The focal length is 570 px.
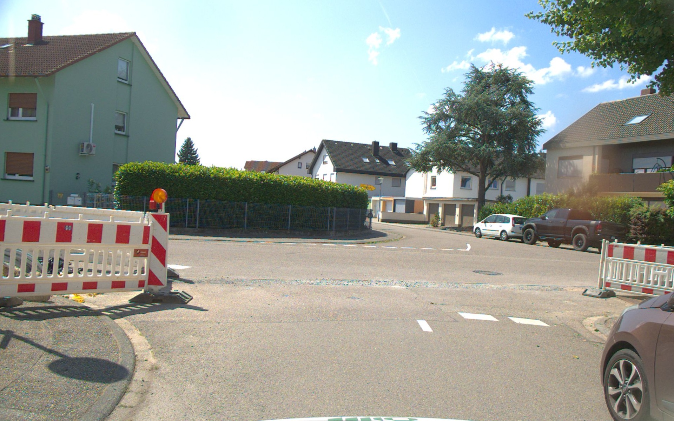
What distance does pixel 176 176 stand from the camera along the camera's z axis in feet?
71.5

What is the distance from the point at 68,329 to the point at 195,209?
15551 mm

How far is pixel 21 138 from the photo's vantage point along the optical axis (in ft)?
89.1

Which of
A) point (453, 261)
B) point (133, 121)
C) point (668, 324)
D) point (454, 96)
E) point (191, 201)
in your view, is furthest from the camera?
point (454, 96)

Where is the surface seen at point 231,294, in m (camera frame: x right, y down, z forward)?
(-1.75, 1.31, 8.94)

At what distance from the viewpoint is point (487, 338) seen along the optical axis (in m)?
6.79

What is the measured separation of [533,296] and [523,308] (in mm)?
1421

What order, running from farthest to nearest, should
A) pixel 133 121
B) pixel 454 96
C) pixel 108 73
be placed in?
pixel 454 96, pixel 133 121, pixel 108 73

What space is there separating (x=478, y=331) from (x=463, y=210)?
47.4 m

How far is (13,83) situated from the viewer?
27387mm

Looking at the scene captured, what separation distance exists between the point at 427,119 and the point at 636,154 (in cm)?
1676

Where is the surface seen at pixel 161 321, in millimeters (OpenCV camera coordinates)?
(-2248, 1358, 7040)

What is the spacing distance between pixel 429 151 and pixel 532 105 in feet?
28.9

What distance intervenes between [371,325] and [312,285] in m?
3.18

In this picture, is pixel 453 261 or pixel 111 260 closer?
pixel 111 260

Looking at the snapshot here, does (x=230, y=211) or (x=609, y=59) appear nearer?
(x=609, y=59)

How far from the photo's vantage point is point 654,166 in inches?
1457

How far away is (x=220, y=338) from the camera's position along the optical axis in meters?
6.39

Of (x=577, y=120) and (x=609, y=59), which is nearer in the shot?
(x=609, y=59)

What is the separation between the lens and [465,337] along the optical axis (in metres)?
6.87

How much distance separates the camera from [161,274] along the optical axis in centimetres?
830

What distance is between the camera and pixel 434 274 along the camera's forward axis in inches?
512

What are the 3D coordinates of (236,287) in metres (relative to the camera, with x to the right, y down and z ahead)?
(-1.82, 1.31, 9.72)
